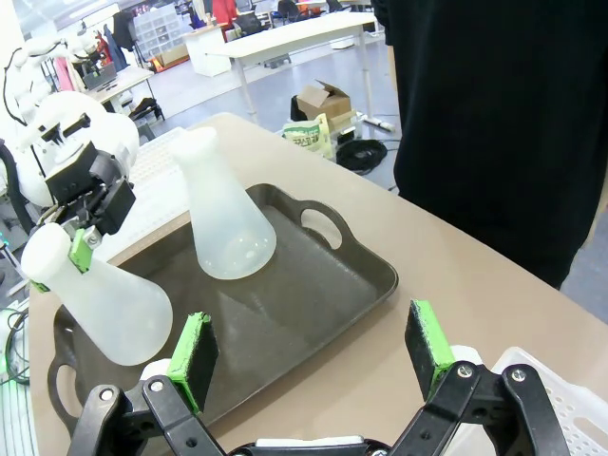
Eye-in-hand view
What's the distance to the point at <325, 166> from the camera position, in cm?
56.8 cm
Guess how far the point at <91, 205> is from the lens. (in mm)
294 mm
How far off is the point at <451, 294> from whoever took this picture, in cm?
33.9 cm
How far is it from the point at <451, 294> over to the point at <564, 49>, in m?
0.293 m
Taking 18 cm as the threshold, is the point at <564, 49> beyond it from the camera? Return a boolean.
true
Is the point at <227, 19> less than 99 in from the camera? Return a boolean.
false
